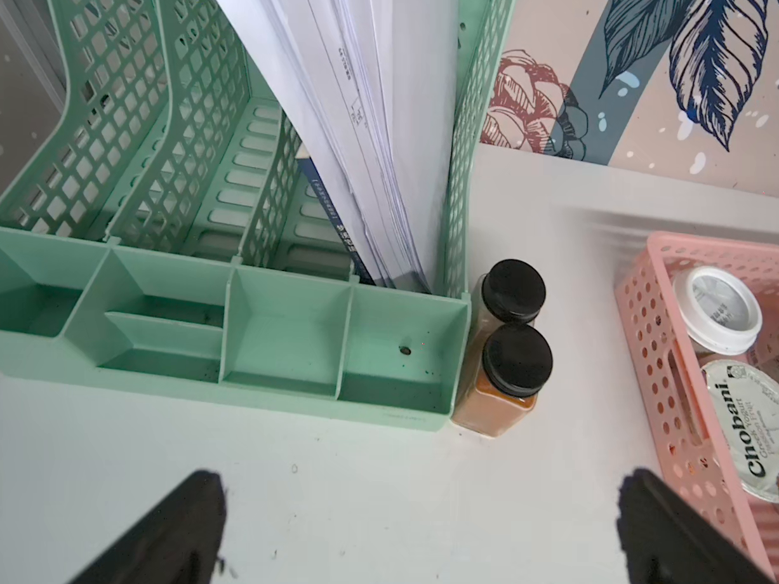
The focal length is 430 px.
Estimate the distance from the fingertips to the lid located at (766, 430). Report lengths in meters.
Straight-line range from the fingertips to the lid located at (766, 430): 0.351 meters.
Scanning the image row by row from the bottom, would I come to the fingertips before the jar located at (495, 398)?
Yes.
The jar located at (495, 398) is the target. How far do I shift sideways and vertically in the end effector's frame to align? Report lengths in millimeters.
In the gripper's frame, pointing the fingers straight at the jar located at (495, 398) calls for a shift of 47 millimeters right and 122 millimeters down.
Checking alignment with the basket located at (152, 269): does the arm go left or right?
Aligning the TCP with the basket located at (152, 269) requires a shift to the left.
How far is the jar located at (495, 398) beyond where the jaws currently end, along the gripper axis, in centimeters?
The fingertips would come level with the jar located at (495, 398) after a forward move of 14.3 centimeters.
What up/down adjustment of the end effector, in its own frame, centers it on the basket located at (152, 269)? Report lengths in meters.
For the arm to point straight at the basket located at (152, 269), its up/down shift in gripper coordinates is 0.062 meters down.
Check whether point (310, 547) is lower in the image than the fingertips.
Yes.
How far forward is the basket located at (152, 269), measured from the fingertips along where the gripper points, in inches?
Along where the gripper points, the separation between its tips and the basket located at (152, 269) is 7.7 inches.
